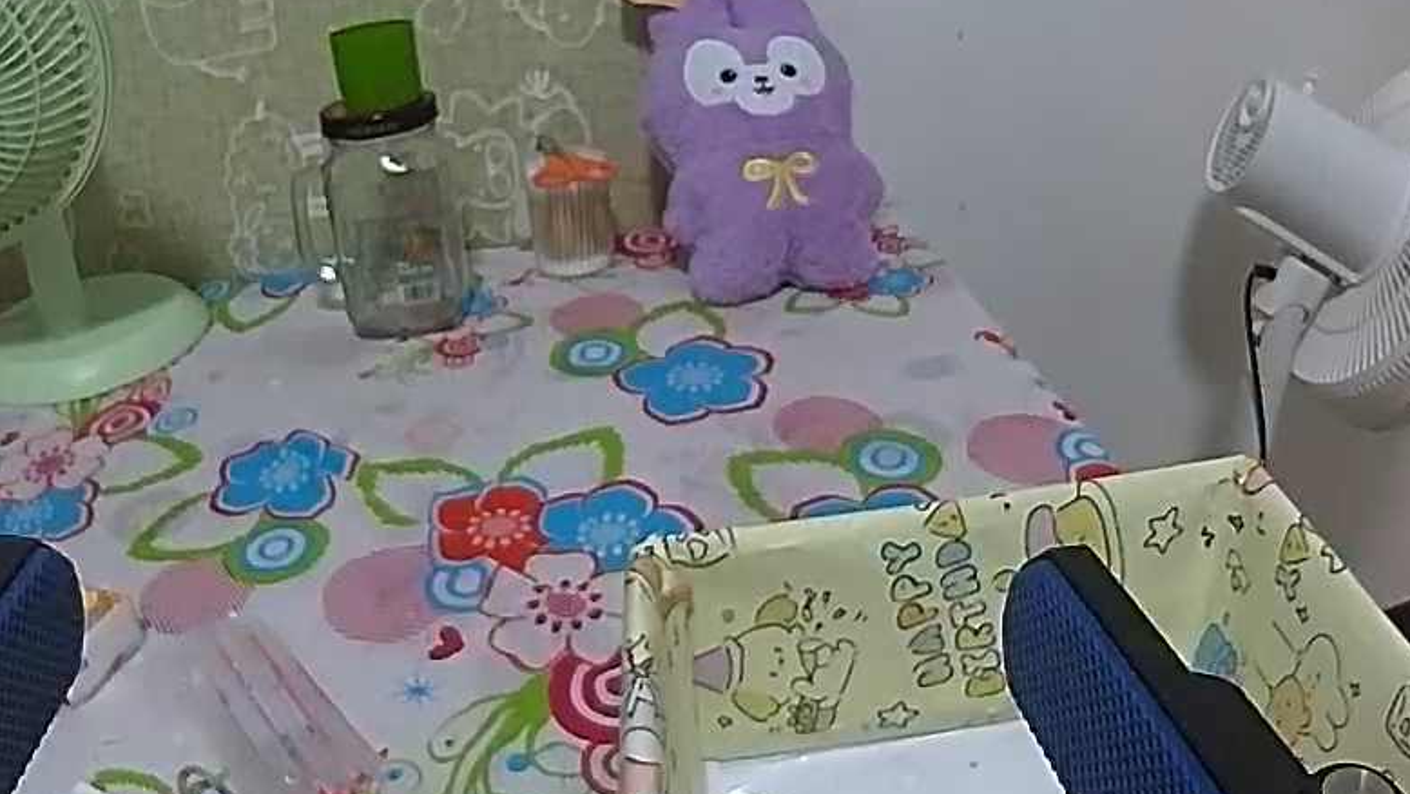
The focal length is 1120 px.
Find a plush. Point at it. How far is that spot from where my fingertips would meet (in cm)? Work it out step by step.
Where the fingertips would meet: at (549, 543), depth ≈ 12.9 cm
Plush: at (745, 100), depth ≈ 67.6 cm
Forward = object depth - fingertip depth = 67.6 - 12.9 = 54.7 cm
Right of the fingertips ≈ 12.5 cm
Down from the fingertips ≈ -11.9 cm
Straight-line distance = sqrt(forward^2 + right^2 + down^2) = sqrt(54.7^2 + 12.5^2 + (-11.9)^2) = 57.4 cm
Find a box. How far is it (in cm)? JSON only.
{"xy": [825, 657], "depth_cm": 30.2}
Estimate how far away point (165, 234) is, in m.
0.81
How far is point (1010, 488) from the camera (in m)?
0.45
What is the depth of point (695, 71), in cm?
69.7
